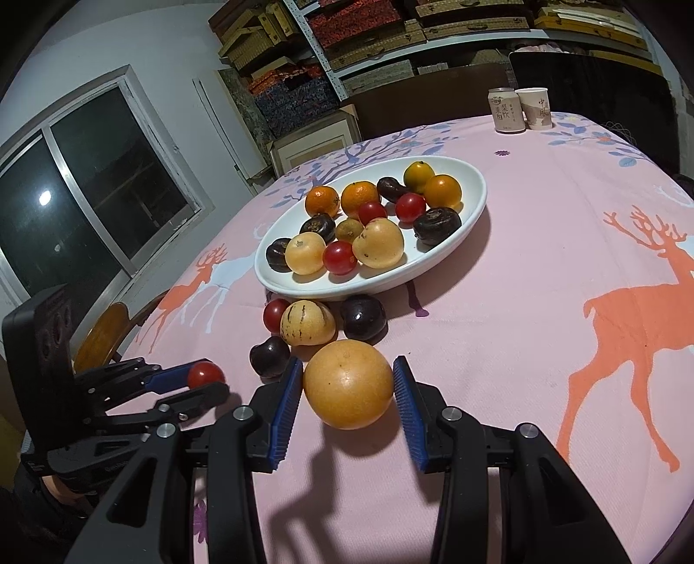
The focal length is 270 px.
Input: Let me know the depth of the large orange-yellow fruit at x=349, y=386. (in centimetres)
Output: 10.8 centimetres
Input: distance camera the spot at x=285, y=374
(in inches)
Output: 4.2 inches
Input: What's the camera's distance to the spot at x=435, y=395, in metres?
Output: 0.089 metres
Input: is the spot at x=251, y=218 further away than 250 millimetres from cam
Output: yep
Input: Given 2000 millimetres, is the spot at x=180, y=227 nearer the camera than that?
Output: yep
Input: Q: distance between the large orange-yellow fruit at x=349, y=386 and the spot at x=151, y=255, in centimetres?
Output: 147.8 centimetres
